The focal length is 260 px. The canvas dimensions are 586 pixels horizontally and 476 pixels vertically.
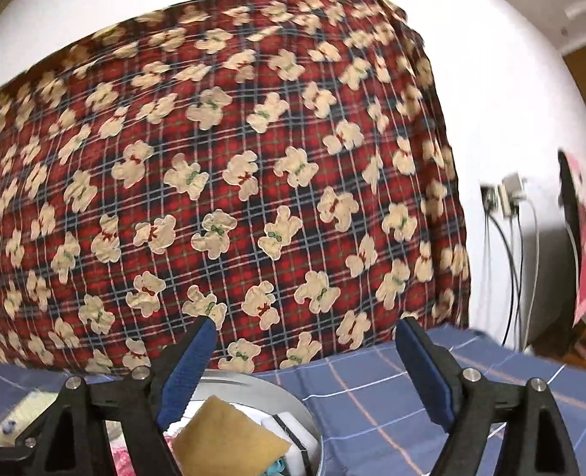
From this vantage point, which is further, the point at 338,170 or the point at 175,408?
the point at 338,170

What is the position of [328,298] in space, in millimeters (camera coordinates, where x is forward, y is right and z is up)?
(429, 58, -101)

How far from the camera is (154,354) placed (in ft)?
1.214

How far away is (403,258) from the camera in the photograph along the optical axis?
0.456m

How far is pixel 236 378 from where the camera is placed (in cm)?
26.7

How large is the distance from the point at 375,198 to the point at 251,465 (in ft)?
1.418

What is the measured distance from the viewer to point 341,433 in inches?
8.60

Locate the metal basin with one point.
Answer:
[317, 466]

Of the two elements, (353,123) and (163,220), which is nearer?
(163,220)

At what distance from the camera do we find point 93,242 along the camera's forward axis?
1.108ft

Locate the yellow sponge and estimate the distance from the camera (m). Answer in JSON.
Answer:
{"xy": [229, 451], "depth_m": 0.115}

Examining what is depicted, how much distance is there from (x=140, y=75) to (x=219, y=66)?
0.169 m

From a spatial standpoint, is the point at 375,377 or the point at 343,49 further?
the point at 343,49

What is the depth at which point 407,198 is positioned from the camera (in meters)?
0.470

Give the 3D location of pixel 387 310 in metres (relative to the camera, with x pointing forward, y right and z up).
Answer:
(0.448, 0.173, -0.133)

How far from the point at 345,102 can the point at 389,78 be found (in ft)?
0.505

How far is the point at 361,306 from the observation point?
43.8 centimetres

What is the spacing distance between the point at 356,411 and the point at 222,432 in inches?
7.79

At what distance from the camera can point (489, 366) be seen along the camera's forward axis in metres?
0.260
